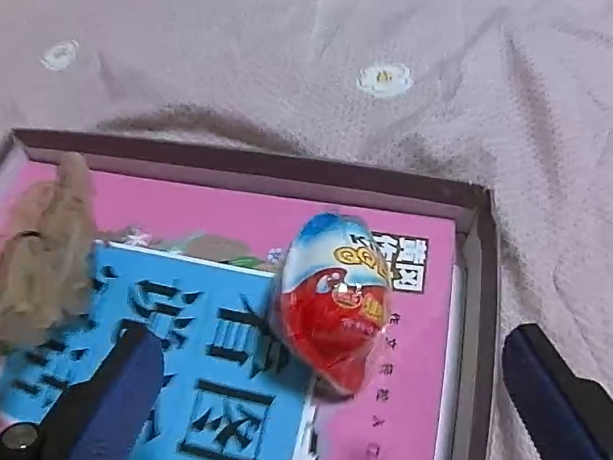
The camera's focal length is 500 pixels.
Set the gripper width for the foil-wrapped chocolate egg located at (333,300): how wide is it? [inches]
1.8 inches.
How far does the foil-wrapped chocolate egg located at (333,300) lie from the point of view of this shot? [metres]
0.186 metres.
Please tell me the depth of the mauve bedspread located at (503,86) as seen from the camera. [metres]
0.320 metres.
